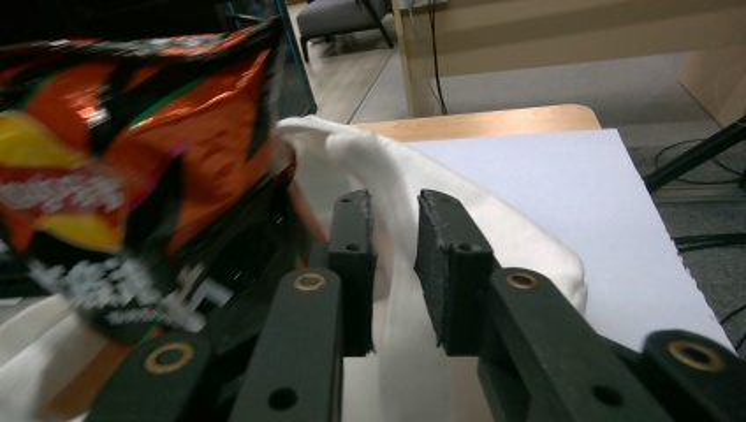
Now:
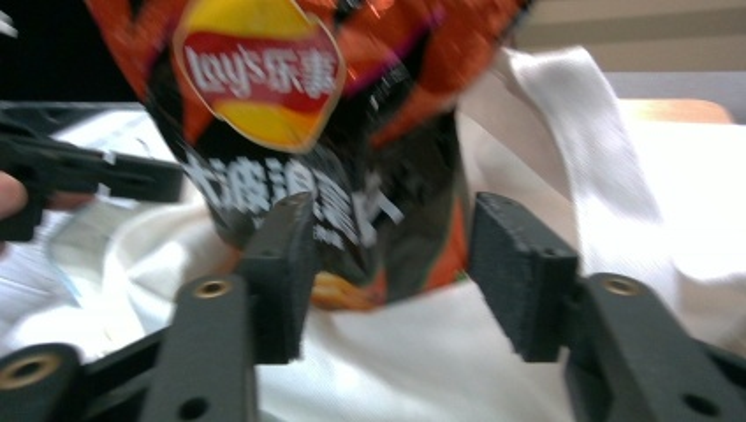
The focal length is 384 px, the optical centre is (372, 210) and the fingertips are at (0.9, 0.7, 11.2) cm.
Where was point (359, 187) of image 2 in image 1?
[175, 288]
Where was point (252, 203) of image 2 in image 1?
[98, 300]
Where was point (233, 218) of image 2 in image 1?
[87, 315]
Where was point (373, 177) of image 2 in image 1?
[195, 269]
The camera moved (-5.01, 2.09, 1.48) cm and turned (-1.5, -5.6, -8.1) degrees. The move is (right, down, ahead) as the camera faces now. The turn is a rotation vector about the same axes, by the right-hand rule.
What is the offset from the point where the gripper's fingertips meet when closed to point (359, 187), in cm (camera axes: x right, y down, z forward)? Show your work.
Match in image 1: (175, 288)
Lens distortion: small
Corrected for the turn = (175, 288) rotated by (1.5, 5.6, 8.1) degrees = (213, 250)
Parallax in x = 213 − 359 = -146 px
Pixels from centre = 213 − 372 = -159 px
Depth = (focal length × move right − pixels from centre × move ahead) / parallax = (384 × (-5.01) − (-159) × 1.48) / (-146) = (-1923.84 − (-235.32)) / (-146) = -1688.52 / (-146) = 11.6 cm
Right of the camera = (x − centre x) × depth / focal length = (359 − 372) × 11.6 / 384 = -0.4 cm
Down from the camera = (y − centre y) × depth / focal length = (187 − 210) × 11.6 / 384 = -0.7 cm
Offset = (right, down, depth) − fingertips = (-0.4, -0.7, 11.6) − (0.9, 0.7, 11.2) = (-1.3, -1.4, 0.4) cm
Between the fingers? maybe
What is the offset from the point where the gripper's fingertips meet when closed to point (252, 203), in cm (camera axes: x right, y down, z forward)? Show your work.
Match in image 1: (98, 300)
Lens distortion: small
Corrected for the turn = (98, 300) rotated by (1.5, 5.6, 8.1) degrees = (144, 250)
Parallax in x = 144 − 252 = -108 px
Pixels from centre = 144 − 372 = -228 px
Depth = (focal length × move right − pixels from centre × move ahead) / parallax = (384 × (-5.01) − (-228) × 1.48) / (-108) = (-1923.84 − (-337.44)) / (-108) = -1586.4 / (-108) = 14.7 cm
Right of the camera = (x − centre x) × depth / focal length = (252 − 372) × 14.7 / 384 = -4.6 cm
Down from the camera = (y − centre y) × depth / focal length = (203 − 210) × 14.7 / 384 = -0.3 cm
Offset = (right, down, depth) − fingertips = (-4.6, -0.3, 14.7) − (0.9, 0.7, 11.2) = (-5.5, -1.0, 3.5) cm
Between the fingers? no
